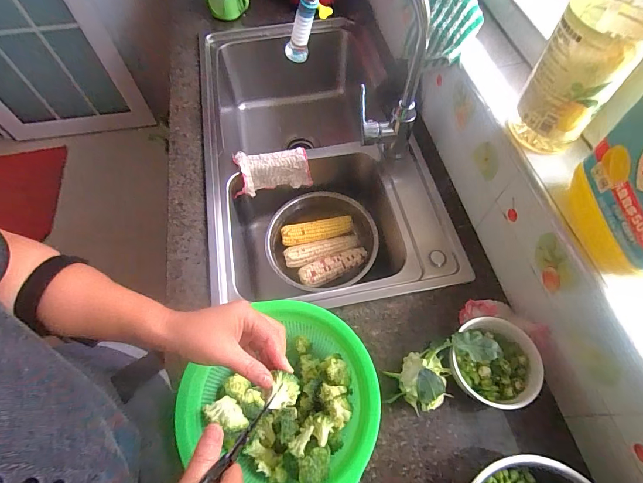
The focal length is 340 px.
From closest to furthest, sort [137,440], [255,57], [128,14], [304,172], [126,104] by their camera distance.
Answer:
[137,440]
[304,172]
[255,57]
[128,14]
[126,104]

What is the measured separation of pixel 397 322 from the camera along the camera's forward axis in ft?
1.751

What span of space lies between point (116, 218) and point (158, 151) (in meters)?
0.506

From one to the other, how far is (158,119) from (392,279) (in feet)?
5.715

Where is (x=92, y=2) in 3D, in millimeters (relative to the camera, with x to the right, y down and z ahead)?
(-936, -979, 1409)

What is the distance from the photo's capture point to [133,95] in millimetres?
1735

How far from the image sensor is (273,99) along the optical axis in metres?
1.036

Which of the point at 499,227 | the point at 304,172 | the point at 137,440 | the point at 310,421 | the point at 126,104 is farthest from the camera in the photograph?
the point at 126,104

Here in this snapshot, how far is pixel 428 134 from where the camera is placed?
2.149 ft

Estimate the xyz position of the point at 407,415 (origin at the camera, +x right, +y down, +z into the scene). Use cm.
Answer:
(11.8, 23.7, 46.9)

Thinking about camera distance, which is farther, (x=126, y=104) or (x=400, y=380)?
(x=126, y=104)

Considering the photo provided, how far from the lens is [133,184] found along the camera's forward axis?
77.77 inches

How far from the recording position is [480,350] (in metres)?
0.437

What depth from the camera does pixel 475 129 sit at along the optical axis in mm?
551

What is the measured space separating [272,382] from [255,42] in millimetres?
877

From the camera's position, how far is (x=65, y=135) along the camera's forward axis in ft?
6.016

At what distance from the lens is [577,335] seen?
41.4cm

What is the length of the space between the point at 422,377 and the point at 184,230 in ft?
1.505

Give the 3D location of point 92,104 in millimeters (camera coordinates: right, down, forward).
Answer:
(-1155, -689, 1734)

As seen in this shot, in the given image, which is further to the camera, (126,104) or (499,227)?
(126,104)

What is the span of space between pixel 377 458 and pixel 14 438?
0.388 metres

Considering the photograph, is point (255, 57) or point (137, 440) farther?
point (255, 57)

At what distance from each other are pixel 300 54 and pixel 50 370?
59.8cm
